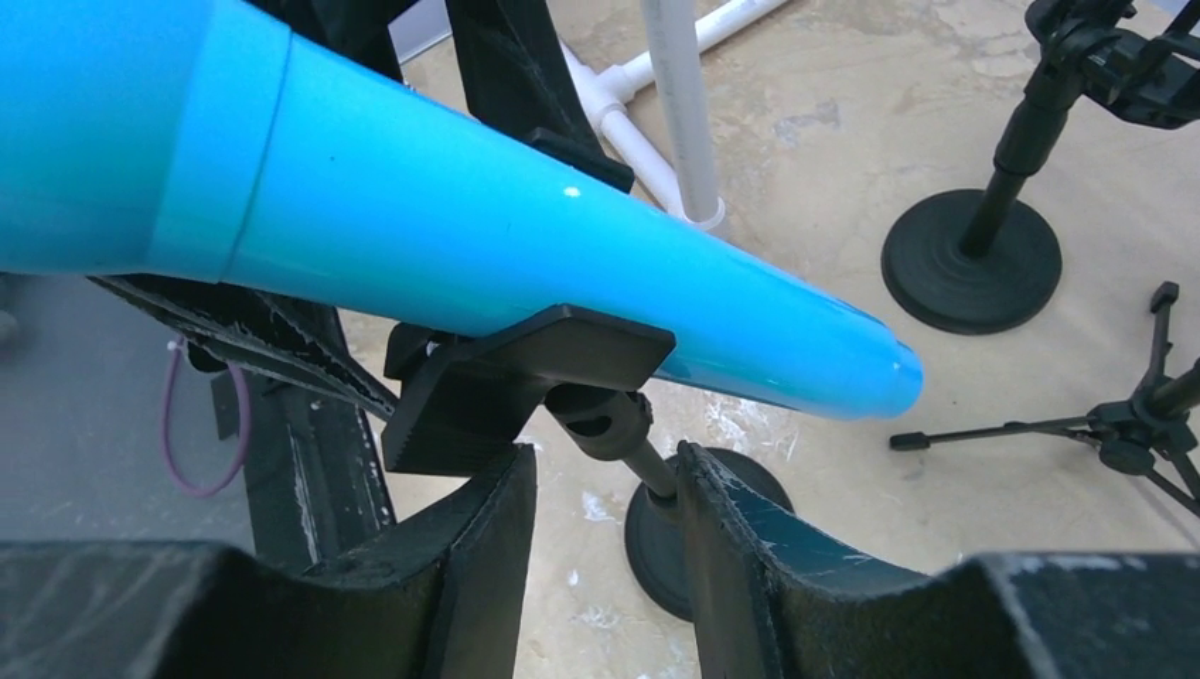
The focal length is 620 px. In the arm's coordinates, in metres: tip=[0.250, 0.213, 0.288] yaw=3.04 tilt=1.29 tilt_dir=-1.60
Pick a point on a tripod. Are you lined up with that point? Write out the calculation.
Tripod: pixel (1135, 425)
Spot straight below the gripper: (603, 456)
Offset right in the image ≈ 0.220 m
Offset up in the image ≈ 0.058 m
Image right, in the arm's axes = (cos(yaw), sin(yaw)) = (cos(3.04), sin(3.04)) = (-0.995, 0.101)
Image up, in the arm's axes = (-sin(yaw), cos(yaw)) = (-0.101, -0.995)
Move = offset right × image right + offset up × image up = 0.220 × (-0.995, 0.101) + 0.058 × (-0.101, -0.995) = (-0.225, -0.035) m
Target = tip + move = (0.250, 0.213) + (-0.225, -0.035) = (0.025, 0.178) m
Distance to move = √((-0.225)² + (-0.035)²) = 0.228 m
Lined up (within 0.02 m)? 0.228 ≥ 0.02, so no
